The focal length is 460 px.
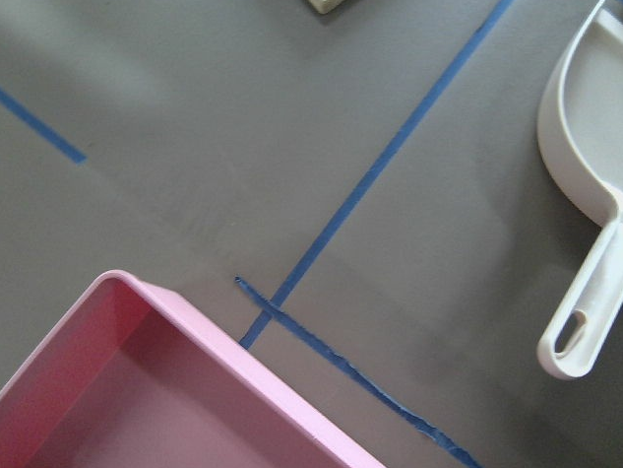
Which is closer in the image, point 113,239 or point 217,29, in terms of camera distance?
point 113,239

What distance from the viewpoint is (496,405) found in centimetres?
34.5

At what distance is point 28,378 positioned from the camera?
0.890ft

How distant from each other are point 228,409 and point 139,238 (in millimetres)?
148

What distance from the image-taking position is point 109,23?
385mm

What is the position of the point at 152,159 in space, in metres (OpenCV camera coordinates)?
(-0.129, -0.060, 0.370)

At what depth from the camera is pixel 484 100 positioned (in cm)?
37.9

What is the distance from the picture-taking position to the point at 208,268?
0.36m

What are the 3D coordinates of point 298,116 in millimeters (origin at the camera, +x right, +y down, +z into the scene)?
(-10, -96, 377)

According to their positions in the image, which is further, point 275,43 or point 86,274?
point 275,43

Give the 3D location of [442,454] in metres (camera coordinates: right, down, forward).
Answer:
(0.097, 0.164, 0.339)

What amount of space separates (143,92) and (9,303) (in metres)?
0.20

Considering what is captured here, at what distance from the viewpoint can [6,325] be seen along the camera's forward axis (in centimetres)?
35.0

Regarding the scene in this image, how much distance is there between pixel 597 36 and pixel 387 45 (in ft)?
0.59

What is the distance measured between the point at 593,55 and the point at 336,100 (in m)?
0.22

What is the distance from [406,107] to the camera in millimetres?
378

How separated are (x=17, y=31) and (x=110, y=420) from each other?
1.074ft

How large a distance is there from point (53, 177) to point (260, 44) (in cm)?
20.0

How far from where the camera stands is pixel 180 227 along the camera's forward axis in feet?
1.19

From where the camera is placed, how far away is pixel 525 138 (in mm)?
375
